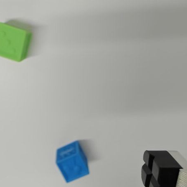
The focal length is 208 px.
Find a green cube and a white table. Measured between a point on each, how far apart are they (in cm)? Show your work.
Green cube: pixel (9, 41), depth ≈ 35.7 cm
White table: pixel (114, 82), depth ≈ 42.8 cm
Difference in the image plane ≈ 20.6 cm
Depth difference = 42.8 - 35.7 = 7.1 cm
Distance = √(difference in the image plane² + depth difference²) = √(20.6² + 7.1²) = 21.8 cm
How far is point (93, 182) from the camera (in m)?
0.497
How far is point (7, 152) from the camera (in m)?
0.479
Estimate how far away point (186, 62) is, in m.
0.413
